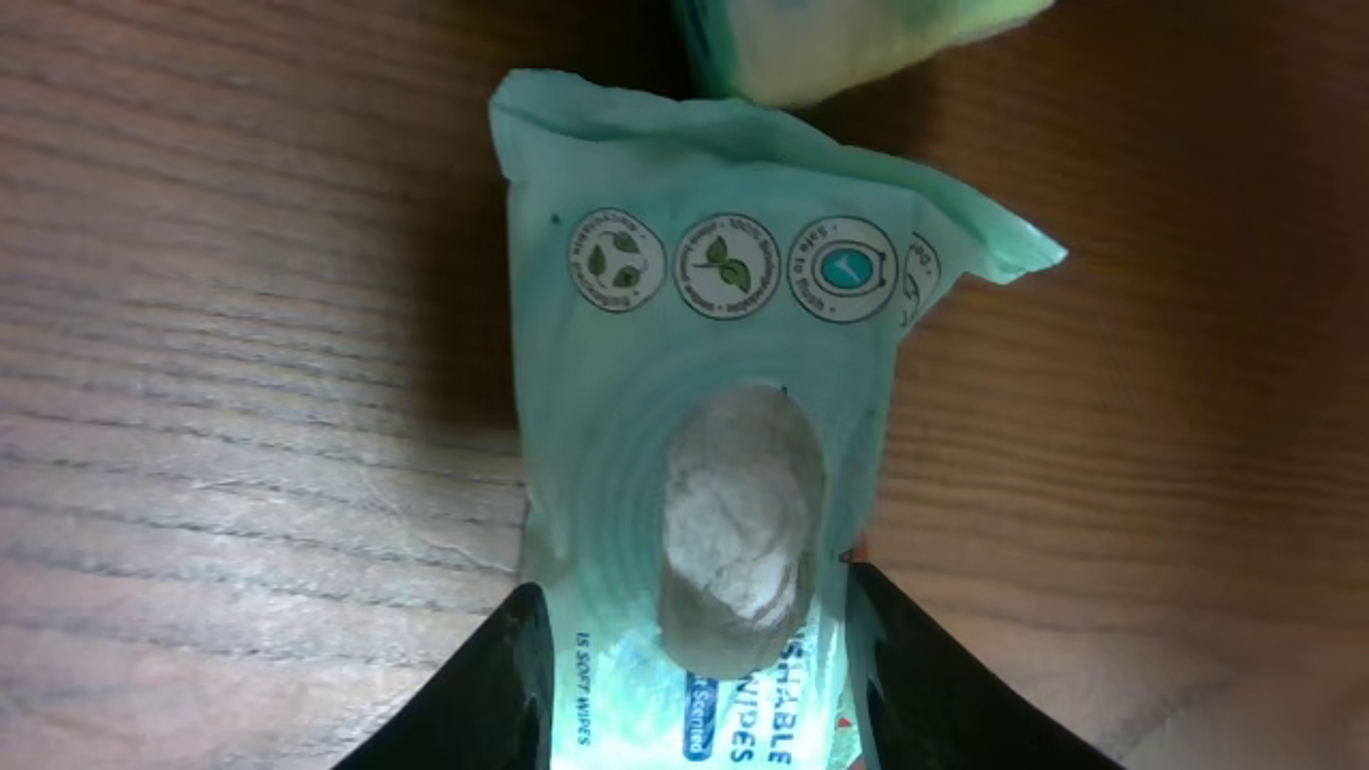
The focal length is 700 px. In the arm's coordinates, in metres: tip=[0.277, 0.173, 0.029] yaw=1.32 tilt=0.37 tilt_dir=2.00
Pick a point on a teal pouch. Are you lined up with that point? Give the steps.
Teal pouch: pixel (739, 249)
Spot straight below the gripper: (676, 637)
Error right in the picture ≈ 0.007 m
Error up in the picture ≈ 0.051 m
Picture right, in the arm's axes = (cos(yaw), sin(yaw)) = (cos(1.32), sin(1.32)) = (0.248, 0.969)
Picture up, in the arm's axes = (-sin(yaw), cos(yaw)) = (-0.969, 0.248)
Move = error right × picture right + error up × picture up = 0.007 × (0.248, 0.969) + 0.051 × (-0.969, 0.248) = (-0.048, 0.019) m
Target = tip + move = (0.277, 0.173) + (-0.048, 0.019) = (0.229, 0.192) m
Distance to move = √((-0.048)² + 0.019²) = 0.052 m
Lined up (within 0.02 m)? 0.052 ≥ 0.02, so no
